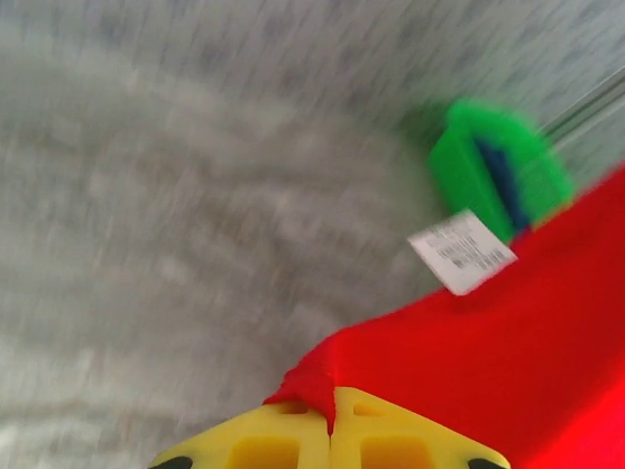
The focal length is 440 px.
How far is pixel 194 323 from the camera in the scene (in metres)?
0.425

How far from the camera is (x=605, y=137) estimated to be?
0.788 metres

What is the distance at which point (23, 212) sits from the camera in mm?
396

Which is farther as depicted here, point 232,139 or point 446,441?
point 232,139

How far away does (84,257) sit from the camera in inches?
15.90

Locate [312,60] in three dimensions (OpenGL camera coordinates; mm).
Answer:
(0, 238, -607)

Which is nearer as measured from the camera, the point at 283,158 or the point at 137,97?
the point at 137,97

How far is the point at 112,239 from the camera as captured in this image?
0.425m

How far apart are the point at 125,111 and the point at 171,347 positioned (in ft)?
0.899

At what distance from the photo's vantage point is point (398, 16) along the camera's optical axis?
0.571 m

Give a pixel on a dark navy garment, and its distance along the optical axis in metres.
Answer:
[499,180], 0.705 metres

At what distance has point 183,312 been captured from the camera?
16.71 inches

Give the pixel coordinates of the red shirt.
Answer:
[542, 337]

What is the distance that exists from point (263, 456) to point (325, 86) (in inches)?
25.03

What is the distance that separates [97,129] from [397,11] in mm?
390

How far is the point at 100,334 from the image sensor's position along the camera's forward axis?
37.9cm

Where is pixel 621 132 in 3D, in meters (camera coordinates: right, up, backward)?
(0.547, 0.180, -0.765)

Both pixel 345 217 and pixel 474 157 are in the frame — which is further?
pixel 474 157

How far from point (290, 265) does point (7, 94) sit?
0.335 m

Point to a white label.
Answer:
[462,250]
